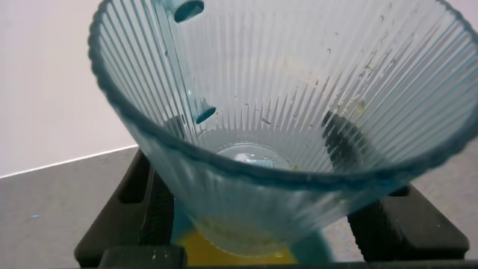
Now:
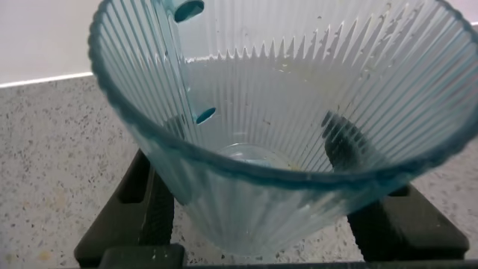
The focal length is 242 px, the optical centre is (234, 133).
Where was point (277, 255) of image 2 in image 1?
hidden
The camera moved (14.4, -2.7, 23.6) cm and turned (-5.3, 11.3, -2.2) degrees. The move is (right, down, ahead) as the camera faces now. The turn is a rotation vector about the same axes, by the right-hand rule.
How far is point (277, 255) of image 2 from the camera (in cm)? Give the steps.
Same point in image 1: hidden, so can't triangulate
Estimated depth ≈ 17.5 cm
